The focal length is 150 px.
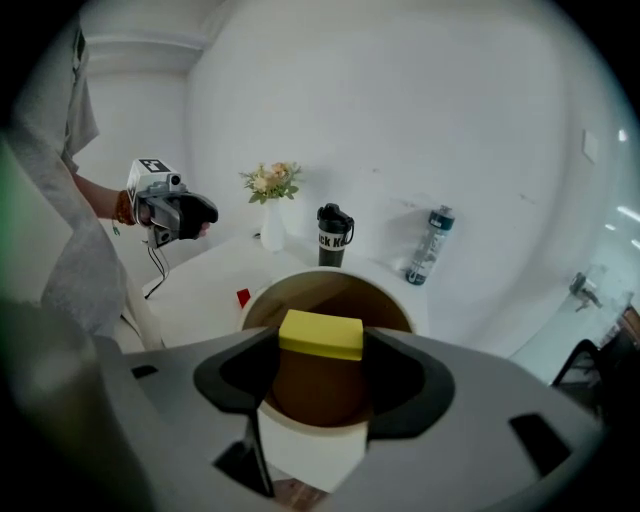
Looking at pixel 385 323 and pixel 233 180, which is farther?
pixel 233 180

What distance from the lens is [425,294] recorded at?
42.0 centimetres

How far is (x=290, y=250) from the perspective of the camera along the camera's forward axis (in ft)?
1.946

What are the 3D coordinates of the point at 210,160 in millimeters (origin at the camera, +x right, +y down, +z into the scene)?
(-719, -616, 769)

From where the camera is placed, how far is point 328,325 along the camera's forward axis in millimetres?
102

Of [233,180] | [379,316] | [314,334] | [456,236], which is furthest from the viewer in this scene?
[233,180]

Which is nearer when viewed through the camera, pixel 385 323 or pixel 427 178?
pixel 385 323

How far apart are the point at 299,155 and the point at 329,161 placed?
0.418ft

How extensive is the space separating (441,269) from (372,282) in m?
0.440

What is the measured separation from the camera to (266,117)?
0.485 m

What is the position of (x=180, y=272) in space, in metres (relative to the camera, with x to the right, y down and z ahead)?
(-0.508, 0.068, 0.432)

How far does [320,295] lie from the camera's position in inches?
8.75

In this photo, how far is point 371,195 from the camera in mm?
460

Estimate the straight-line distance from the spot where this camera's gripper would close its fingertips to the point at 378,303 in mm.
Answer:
117

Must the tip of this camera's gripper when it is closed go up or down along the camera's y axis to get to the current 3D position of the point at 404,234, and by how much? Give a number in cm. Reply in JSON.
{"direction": "up", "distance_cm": 11.8}

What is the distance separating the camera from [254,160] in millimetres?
612

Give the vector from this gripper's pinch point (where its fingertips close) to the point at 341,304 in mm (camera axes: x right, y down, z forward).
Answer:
(40, 25, 119)

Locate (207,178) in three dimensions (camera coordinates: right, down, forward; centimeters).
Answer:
(-79.8, -53.7, 86.0)

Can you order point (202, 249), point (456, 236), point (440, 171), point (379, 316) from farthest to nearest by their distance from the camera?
point (202, 249), point (456, 236), point (440, 171), point (379, 316)

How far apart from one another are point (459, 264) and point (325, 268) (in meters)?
0.508

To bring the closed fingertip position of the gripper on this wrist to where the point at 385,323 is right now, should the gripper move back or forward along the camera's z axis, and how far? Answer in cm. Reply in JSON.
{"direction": "forward", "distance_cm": 6.9}

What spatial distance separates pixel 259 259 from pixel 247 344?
1.640 feet

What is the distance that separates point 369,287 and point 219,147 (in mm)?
1061

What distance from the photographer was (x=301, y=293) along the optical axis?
0.213 m

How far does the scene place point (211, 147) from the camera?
28.12 inches

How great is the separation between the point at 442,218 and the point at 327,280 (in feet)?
1.187

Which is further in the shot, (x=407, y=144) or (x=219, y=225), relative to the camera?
(x=219, y=225)
